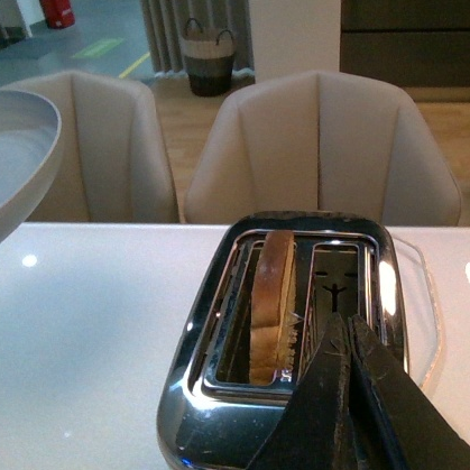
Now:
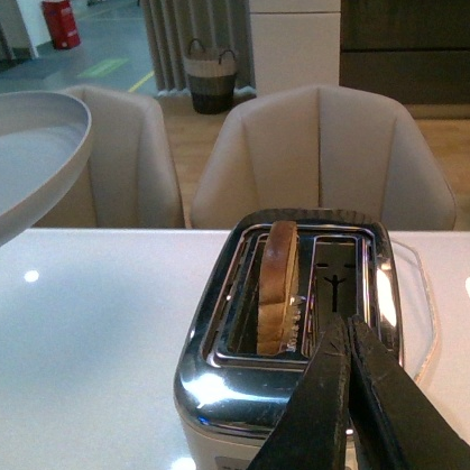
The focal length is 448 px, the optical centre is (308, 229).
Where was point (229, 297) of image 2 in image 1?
[219, 315]
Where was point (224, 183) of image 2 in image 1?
[220, 175]
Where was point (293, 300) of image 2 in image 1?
[289, 319]
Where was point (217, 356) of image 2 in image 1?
[204, 385]
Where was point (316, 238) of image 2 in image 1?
[315, 245]
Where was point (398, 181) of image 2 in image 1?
[401, 172]
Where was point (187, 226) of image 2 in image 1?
[181, 219]
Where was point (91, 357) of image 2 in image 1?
[79, 363]
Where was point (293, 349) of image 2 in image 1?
[288, 378]
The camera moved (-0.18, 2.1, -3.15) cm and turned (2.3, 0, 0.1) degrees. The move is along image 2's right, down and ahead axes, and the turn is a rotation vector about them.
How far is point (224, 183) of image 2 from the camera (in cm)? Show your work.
Match in image 1: (220, 175)
Lens distortion: small
With the camera's turn undone = (220, 175) rotated by (-2.3, 0, -0.1) degrees = (220, 193)
Shift in y = 193 - 183 = 10 px
Pixels from centre = 193 - 229 = -36 px
Depth = (focal length * move down - pixels from centre * move ahead) / shift = (448 * 2.1 - (-36) * (-3.15)) / 10 = (940.8 - 113.4) / 10 = 827.4 / 10 = 82.7 cm
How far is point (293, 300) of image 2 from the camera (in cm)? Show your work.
Match in image 1: (289, 319)
Lens distortion: small
With the camera's turn undone = (289, 319) rotated by (-2.3, 0, -0.1) degrees = (289, 338)
Shift in y = 338 - 300 = 38 px
Pixels from centre = 338 - 229 = 109 px
Depth = (focal length * move down - pixels from centre * move ahead) / shift = (448 * 2.1 - 109 * (-3.15)) / 38 = (940.8 - (-343.35)) / 38 = 1284.15 / 38 = 33.8 cm
